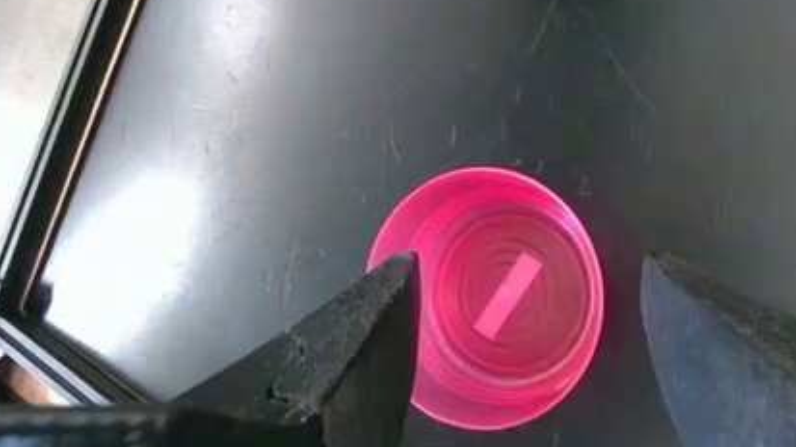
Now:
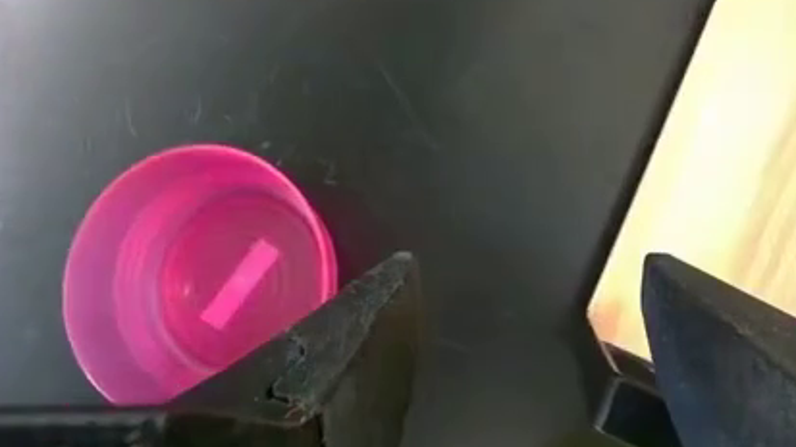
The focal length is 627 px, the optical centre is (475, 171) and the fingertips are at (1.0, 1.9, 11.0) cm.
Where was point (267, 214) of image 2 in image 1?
[530, 224]
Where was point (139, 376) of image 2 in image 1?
[438, 387]
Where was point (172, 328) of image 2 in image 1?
[449, 338]
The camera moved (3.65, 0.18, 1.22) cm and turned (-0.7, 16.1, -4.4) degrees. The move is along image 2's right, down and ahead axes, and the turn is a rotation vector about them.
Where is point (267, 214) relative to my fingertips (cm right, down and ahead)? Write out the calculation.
Match in image 1: (530, 224)
Lens distortion: small
With the camera's turn undone = (530, 224) rotated by (0.7, -16.1, 4.4) degrees = (348, 214)
Shift in x = 348 - 267 = 81 px
Pixels from centre = 348 - 475 = -127 px
Depth = (focal length × move right - pixels from centre × move ahead) / shift = (627 × 3.65 - (-127) × 1.22) / 81 = (2288.55 - (-154.94)) / 81 = 2443.49 / 81 = 30.2 cm
Right of the camera = (x - centre x) × depth / focal length = (267 - 475) × 30.2 / 627 = -10.0 cm
Down from the camera = (y - centre y) × depth / focal length = (214 - 171) × 30.2 / 627 = 2.1 cm
Offset = (right, down, depth) - fingertips = (-10.0, 2.1, 30.2) - (1.0, 1.9, 11.0) = (-11.0, 0.2, 19.2) cm
Between the fingers? no
